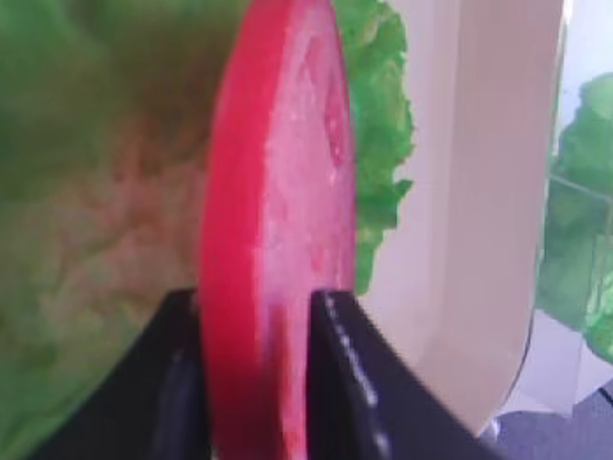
Question for the scene: gripper goes 5cm ahead in its facing direction — is the green lettuce at 11,236 still beyond it? Return a boolean.
=> False
Sideways move to line up with the green lettuce at 11,236, please. Tell me briefly.
=> 4.0cm to the left or so.
What's the distance from the claw tips to the red tomato slice at 280,236? Tell me briefly.
=> Something like 2.4cm.
What's the image-vertical offset of the green lettuce at 11,236 from the gripper's line in the wrist camera? Tell me briefly.
=> 0.4cm up in the tool frame.
